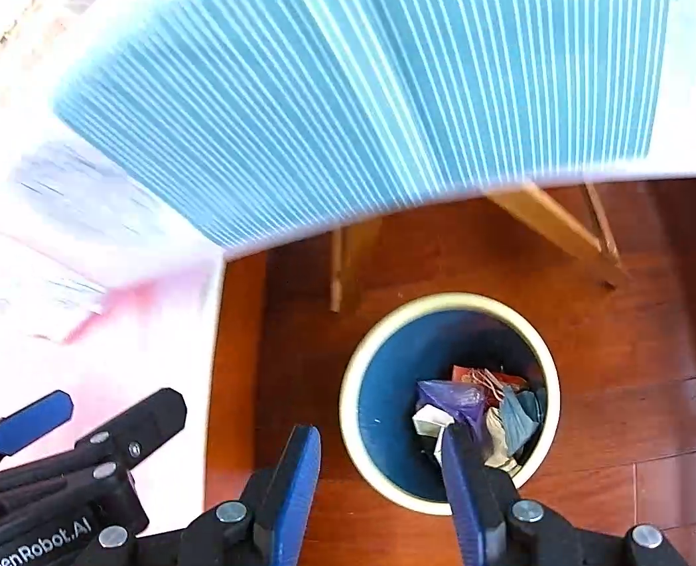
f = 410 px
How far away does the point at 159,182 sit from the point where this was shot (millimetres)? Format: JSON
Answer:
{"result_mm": 167}
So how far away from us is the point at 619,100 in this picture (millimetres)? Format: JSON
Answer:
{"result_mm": 110}
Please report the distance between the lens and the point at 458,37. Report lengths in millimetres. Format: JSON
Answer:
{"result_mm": 104}
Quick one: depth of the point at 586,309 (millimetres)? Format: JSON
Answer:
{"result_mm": 622}
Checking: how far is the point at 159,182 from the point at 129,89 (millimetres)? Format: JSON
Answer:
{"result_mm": 54}
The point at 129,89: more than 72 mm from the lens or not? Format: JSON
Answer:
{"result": true}
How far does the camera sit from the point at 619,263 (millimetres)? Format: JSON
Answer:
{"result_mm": 519}
